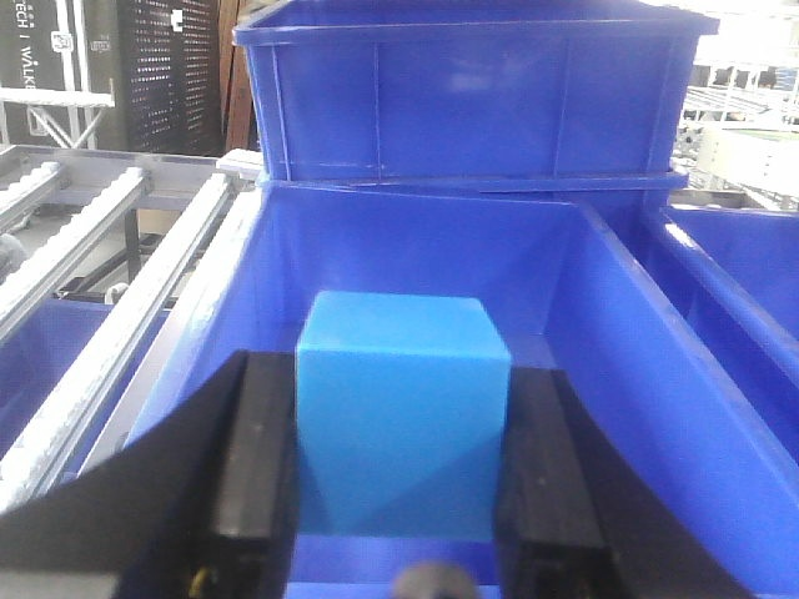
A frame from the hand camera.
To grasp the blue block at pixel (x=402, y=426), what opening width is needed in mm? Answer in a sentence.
It's about 34 mm across.

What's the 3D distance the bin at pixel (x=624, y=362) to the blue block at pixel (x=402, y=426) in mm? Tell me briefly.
Roughly 454 mm.

